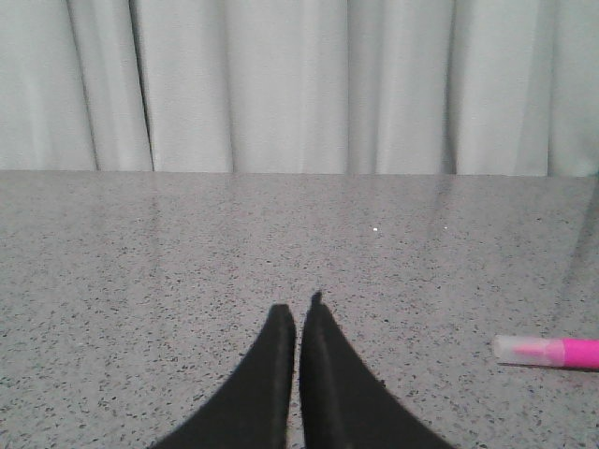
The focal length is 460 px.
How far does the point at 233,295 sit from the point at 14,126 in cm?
44.9

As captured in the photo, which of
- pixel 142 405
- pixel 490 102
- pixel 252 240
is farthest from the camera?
pixel 490 102

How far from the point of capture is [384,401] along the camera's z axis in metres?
0.07

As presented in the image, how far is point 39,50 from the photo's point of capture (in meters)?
0.56

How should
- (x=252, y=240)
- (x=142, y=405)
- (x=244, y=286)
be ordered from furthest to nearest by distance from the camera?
1. (x=252, y=240)
2. (x=244, y=286)
3. (x=142, y=405)

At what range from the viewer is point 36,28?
0.55m

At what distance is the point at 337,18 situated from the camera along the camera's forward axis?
0.56 m

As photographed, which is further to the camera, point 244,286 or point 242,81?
point 242,81

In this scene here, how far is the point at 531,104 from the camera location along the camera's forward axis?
61.9 cm

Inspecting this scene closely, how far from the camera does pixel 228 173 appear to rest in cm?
62.7

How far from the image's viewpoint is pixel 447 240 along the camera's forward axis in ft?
1.42

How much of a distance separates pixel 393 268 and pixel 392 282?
22 mm

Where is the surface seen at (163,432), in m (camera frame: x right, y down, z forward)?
(-0.064, 0.105, 0.217)

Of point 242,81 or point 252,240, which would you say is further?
point 242,81

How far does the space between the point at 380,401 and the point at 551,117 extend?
0.71 m

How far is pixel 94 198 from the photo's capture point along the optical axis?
52.5 cm

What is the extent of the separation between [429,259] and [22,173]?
1.765ft

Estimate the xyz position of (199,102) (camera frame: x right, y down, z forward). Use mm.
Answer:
(-130, -134, 599)

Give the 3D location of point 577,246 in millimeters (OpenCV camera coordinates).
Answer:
(254, 37, 426)

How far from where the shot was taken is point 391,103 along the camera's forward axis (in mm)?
610

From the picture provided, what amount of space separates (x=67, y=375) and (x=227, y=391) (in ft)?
0.72

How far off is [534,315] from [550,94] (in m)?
0.43

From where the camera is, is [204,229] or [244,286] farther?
[204,229]
